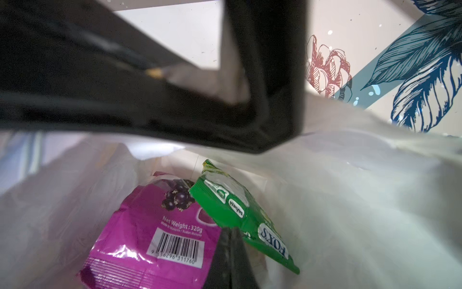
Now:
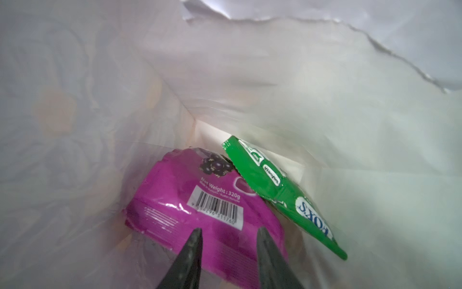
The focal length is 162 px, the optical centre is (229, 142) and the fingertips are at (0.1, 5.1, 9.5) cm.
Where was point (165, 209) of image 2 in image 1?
[123, 261]
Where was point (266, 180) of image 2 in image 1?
[231, 215]
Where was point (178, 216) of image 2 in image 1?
[137, 266]
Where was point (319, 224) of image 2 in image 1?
[278, 245]
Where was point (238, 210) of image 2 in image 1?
[199, 246]
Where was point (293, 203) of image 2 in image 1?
[256, 231]
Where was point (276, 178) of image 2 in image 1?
[240, 210]
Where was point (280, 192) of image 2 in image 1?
[245, 223]
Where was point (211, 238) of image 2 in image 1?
[170, 283]
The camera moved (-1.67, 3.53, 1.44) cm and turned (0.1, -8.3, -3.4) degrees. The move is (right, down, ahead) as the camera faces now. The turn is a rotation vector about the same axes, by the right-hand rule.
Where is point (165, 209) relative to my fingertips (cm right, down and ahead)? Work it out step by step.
In image 1: (123, 261)
Lens distortion: small, but non-square pixels can throw off triangulation
Depth ≈ 12.3 cm
Right of the camera ≈ -4.9 cm
Down from the camera ≈ 4.7 cm
Offset = (right, down, depth) − fingertips = (-4.9, 4.7, 12.3) − (0.1, 5.1, 9.5) = (-5.0, -0.4, 2.8) cm
Is that point where the fingertips would close? no
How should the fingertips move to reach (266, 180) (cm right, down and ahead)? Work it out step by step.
In image 1: (231, 215)
Lens distortion: small, but non-square pixels can throw off triangulation
Depth ≈ 14.7 cm
Right of the camera ≈ 3.3 cm
Down from the camera ≈ 3.2 cm
Offset = (right, down, depth) − fingertips = (3.3, 3.2, 14.7) − (0.1, 5.1, 9.5) = (3.2, -1.9, 5.2) cm
Is that point where the fingertips would close? no
